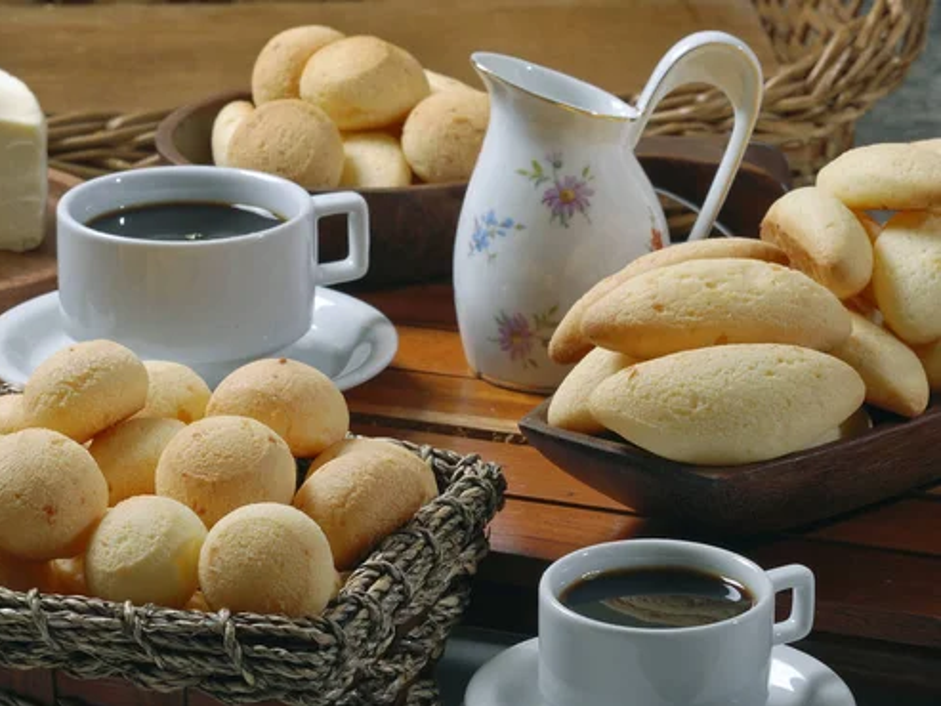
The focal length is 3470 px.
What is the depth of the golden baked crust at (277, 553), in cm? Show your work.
Opposite edges: (197, 571), (338, 571)
Physical size ≈ 4.2 cm
Apparent size = 338 - 197 = 141 px
Depth = focal length · physical size / apparent size = 3470 · 4.2 / 141 = 103.4 cm
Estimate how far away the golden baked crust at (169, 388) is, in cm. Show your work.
Opposite edges: (148, 388), (210, 397)
Physical size ≈ 2.1 cm
Apparent size = √((210 - 148)² + (397 - 388)²) = 63 px
Depth = focal length · physical size / apparent size = 3470 · 2.1 / 63 = 115.7 cm
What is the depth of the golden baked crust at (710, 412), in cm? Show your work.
Opposite edges: (594, 419), (865, 391)
Physical size ≈ 8.9 cm
Apparent size = √((865 - 594)² + (419 - 391)²) = 272 px
Depth = focal length · physical size / apparent size = 3470 · 8.9 / 272 = 113.5 cm
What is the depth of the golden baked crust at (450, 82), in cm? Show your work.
Opposite edges: (425, 75), (477, 91)
Physical size ≈ 2.4 cm
Apparent size = √((477 - 425)² + (91 - 75)²) = 54 px
Depth = focal length · physical size / apparent size = 3470 · 2.4 / 54 = 154.2 cm
